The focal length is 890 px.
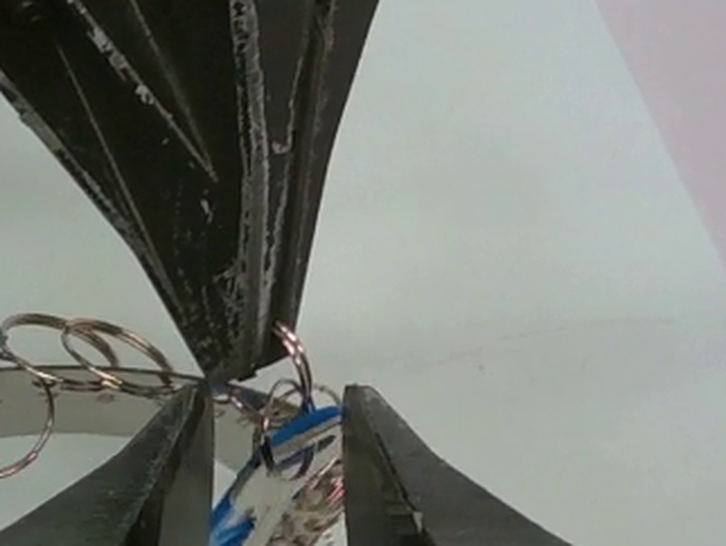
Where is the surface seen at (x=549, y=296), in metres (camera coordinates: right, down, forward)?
(0.125, 0.017, 0.613)

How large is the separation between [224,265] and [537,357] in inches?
17.54

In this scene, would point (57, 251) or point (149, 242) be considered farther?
point (57, 251)

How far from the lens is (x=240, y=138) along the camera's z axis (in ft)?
0.483

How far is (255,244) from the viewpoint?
0.504 ft

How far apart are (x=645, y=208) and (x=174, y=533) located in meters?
0.681

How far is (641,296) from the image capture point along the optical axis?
0.669 metres

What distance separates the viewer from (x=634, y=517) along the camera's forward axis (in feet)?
1.822

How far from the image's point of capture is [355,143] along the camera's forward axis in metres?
0.581

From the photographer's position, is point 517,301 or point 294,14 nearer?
point 294,14

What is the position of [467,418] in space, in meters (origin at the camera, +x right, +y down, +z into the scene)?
(0.060, 0.085, 0.520)

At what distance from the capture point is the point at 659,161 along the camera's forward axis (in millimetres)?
772

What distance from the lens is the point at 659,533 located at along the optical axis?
0.561 metres

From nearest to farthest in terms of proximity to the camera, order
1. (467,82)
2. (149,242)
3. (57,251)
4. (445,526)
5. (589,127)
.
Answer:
(445,526) < (149,242) < (57,251) < (467,82) < (589,127)

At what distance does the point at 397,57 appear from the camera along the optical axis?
2.126ft

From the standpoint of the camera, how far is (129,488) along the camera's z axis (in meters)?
0.096

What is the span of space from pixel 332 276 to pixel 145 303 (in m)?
0.121

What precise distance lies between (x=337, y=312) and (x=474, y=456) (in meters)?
0.114

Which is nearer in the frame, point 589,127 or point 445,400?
point 445,400

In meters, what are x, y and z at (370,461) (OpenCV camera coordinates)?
(0.001, 0.024, 0.113)

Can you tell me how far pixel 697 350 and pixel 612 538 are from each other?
7.66 inches

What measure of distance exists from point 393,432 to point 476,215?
0.505 meters

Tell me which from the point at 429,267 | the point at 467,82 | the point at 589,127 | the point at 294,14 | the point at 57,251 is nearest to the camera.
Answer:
the point at 294,14
